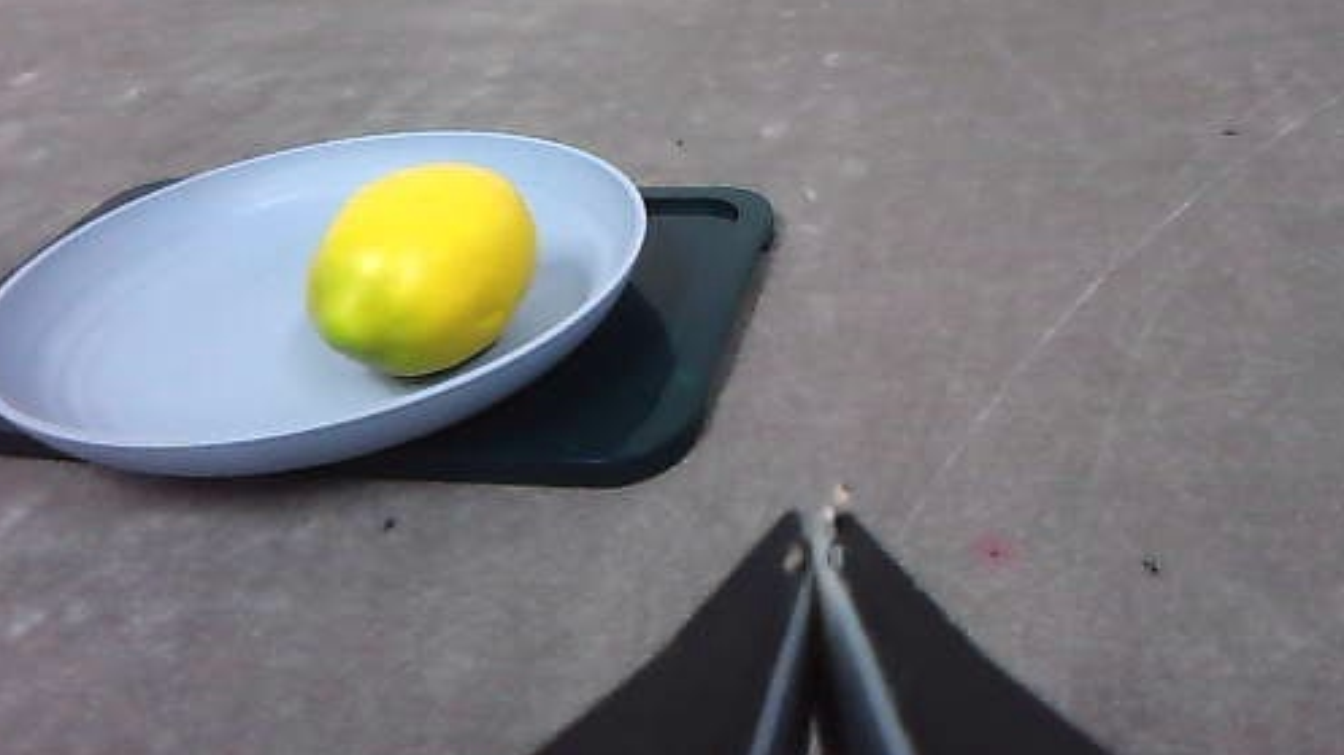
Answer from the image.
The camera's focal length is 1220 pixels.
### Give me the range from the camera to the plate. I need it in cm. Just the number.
38.5

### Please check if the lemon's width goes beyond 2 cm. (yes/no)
Yes.

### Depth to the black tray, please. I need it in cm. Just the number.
36.8

